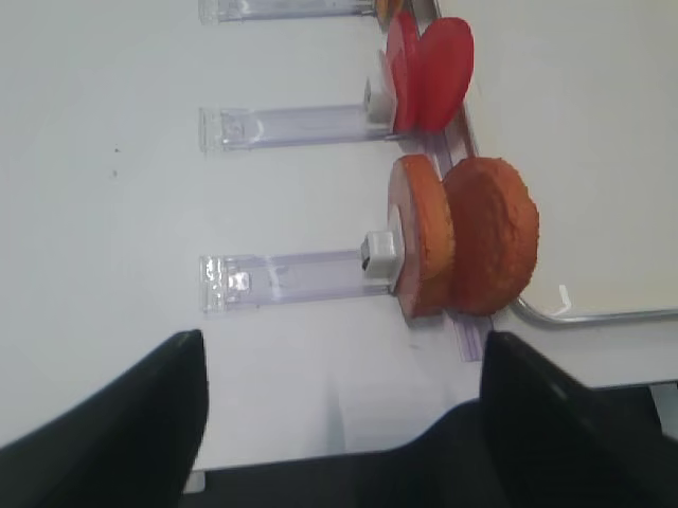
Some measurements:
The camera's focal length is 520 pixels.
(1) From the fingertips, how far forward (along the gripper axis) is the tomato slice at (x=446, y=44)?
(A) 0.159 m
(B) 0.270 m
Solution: B
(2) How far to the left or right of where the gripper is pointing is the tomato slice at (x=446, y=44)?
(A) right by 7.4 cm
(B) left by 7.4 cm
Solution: A
